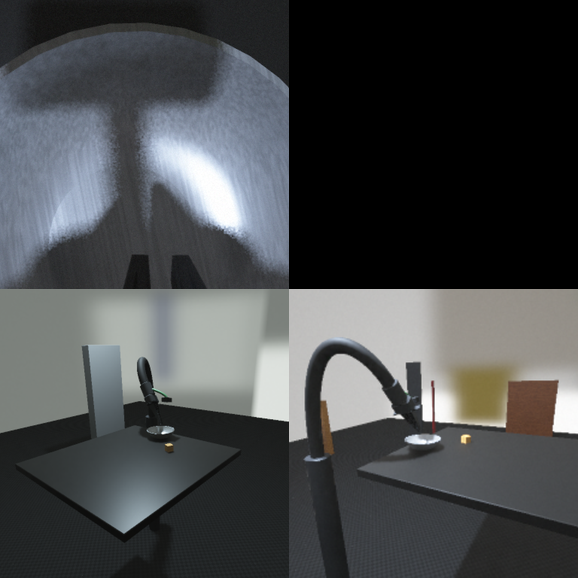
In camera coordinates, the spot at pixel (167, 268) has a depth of 19.0cm.
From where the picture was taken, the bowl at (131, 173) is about 19.0cm away.
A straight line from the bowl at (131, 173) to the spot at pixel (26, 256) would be 5.3cm long.
